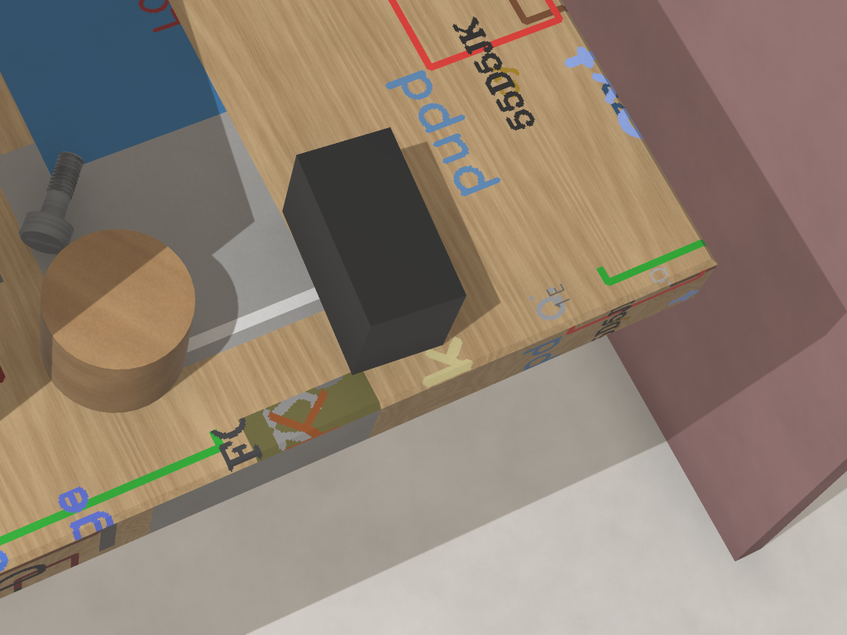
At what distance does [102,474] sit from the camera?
1.937 ft

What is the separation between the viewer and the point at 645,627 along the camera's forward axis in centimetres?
128.2

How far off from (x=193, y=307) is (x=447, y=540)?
72.2 cm

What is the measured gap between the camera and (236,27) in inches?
25.83

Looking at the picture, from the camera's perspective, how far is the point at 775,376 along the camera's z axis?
1168 mm

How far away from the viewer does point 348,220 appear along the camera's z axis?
1.948ft

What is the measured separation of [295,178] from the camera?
23.92 inches

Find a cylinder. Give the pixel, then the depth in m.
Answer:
(116, 320), 0.573 m

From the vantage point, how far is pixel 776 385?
117.2 centimetres

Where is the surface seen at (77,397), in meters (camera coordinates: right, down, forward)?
(-0.100, 0.023, 0.593)

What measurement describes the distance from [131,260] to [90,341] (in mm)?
27

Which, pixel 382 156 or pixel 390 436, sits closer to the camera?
pixel 382 156

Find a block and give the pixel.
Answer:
(371, 250)

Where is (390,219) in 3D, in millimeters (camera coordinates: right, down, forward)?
(-9, -28, 596)

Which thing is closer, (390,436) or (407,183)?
(407,183)

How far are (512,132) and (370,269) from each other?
3.68 inches

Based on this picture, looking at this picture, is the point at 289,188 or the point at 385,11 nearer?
the point at 289,188

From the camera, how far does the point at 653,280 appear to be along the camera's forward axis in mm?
646
